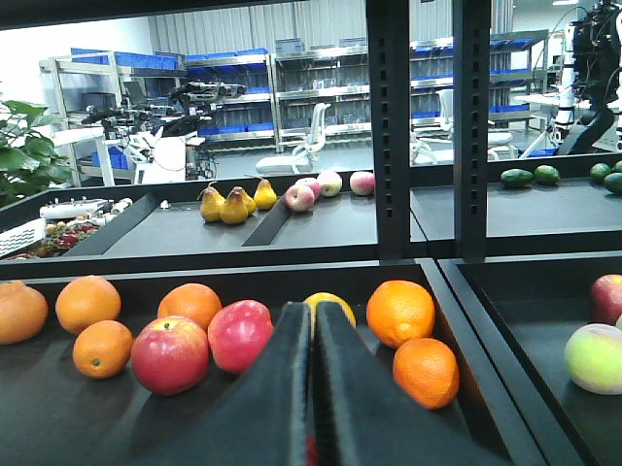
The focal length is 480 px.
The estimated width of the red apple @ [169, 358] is 0.3 feet.
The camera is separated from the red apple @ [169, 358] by 1.9 feet.
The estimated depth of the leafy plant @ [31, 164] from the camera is 7.0 feet.
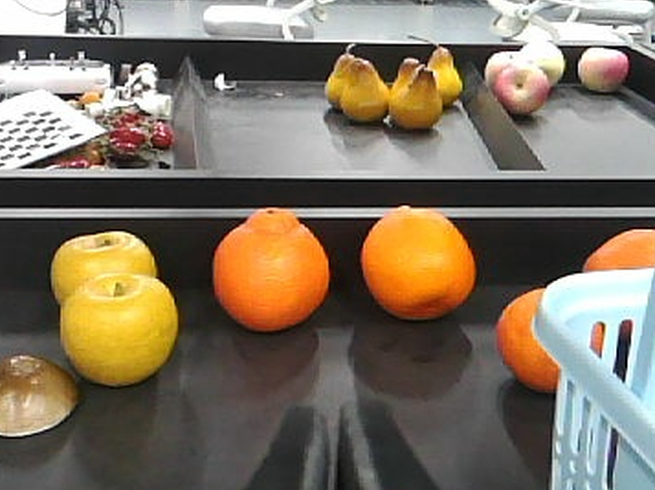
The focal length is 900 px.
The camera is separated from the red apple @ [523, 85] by 4.3 feet.
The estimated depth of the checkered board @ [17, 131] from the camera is 3.5 feet.
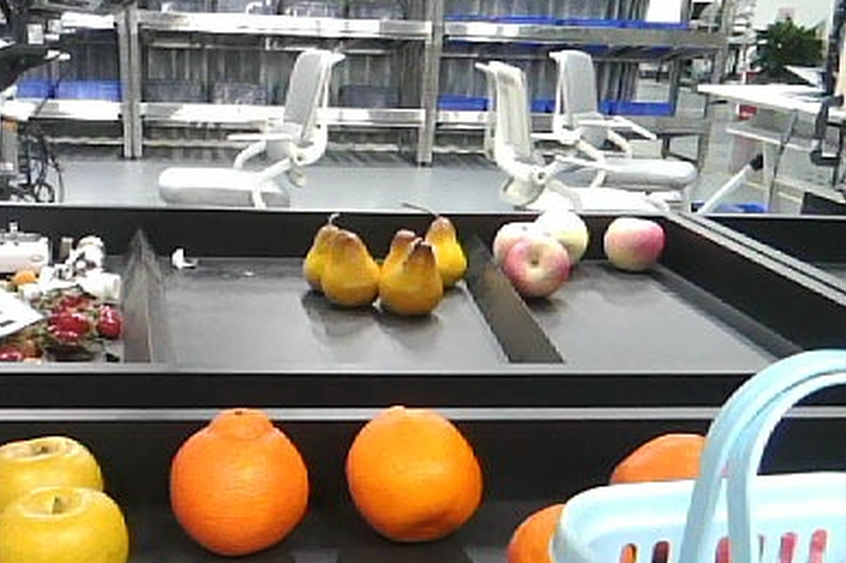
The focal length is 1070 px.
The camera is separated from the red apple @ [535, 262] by 4.3 feet.
